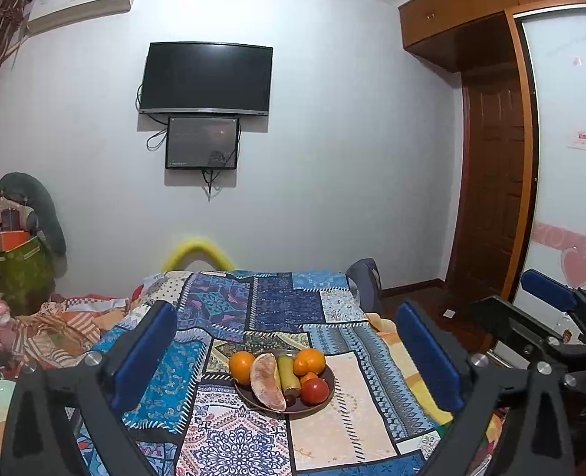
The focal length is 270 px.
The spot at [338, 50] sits 144 cm from the camera.
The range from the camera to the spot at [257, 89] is 131 cm.
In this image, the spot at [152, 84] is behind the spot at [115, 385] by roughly 105 cm.
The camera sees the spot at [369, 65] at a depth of 153 cm.
